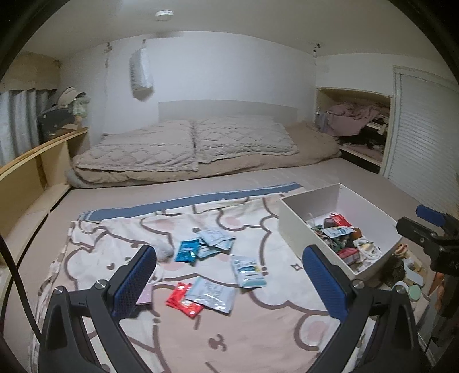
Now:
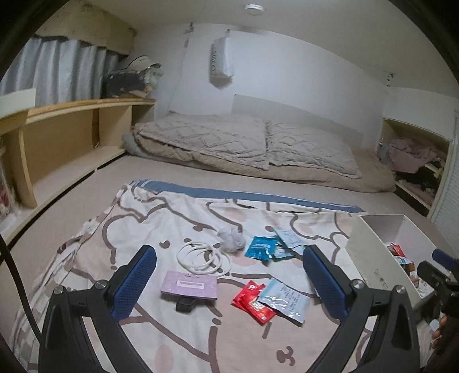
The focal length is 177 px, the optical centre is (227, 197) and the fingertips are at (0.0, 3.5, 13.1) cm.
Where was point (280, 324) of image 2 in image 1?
[208, 316]
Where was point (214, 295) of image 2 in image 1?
[149, 299]
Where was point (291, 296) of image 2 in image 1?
[214, 290]
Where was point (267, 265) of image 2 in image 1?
[194, 265]
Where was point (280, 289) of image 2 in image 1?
[203, 285]
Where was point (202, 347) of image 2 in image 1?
[149, 342]
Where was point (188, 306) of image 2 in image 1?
[132, 312]
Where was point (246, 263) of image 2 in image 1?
[176, 267]
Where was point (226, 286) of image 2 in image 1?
[160, 291]
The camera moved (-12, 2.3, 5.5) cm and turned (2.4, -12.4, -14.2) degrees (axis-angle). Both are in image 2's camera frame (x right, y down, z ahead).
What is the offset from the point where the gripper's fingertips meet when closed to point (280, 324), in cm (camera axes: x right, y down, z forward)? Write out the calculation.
In image 1: (208, 316)
Lens distortion: too large to triangulate
Depth by eye ≈ 22.8 cm
Right of the camera ≈ 8.8 cm
Down from the camera ≈ 21.1 cm
Offset = (right, down, depth) − fingertips = (8.8, 21.1, 22.8) − (0.0, 3.5, 13.1) = (8.8, 17.6, 9.7) cm
Between the fingers? no
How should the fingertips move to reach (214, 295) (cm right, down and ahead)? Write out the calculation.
In image 1: (149, 299)
Lens distortion: too large to triangulate
Depth by eye ≈ 25.4 cm
Right of the camera ≈ -2.0 cm
Down from the camera ≈ 15.8 cm
Offset = (right, down, depth) − fingertips = (-2.0, 15.8, 25.4) − (0.0, 3.5, 13.1) = (-2.0, 12.3, 12.3) cm
Between the fingers? no
